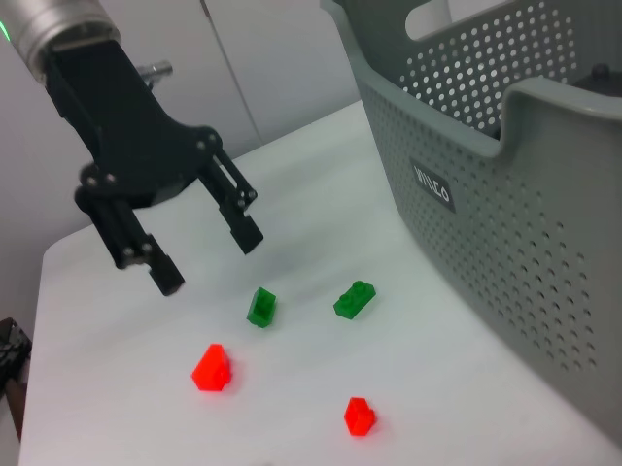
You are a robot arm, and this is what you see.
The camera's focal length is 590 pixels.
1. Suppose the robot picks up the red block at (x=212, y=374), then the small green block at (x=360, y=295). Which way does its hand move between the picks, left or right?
Right.
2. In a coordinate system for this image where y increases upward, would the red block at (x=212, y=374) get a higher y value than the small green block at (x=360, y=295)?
No.
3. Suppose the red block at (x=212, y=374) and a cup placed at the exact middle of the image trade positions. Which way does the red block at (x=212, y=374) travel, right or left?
Right.
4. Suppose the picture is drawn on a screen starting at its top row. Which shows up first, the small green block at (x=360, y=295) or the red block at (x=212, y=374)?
The small green block.
